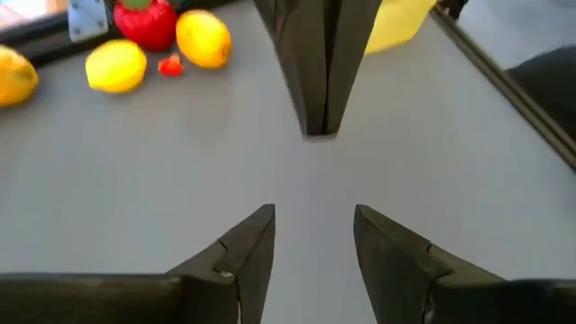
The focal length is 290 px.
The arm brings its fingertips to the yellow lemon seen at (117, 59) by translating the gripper 20.5 centimetres to the left, 5.6 centimetres up and 24.6 centimetres forward.
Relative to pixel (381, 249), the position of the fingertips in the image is higher.
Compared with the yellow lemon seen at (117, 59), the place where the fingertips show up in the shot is lower.
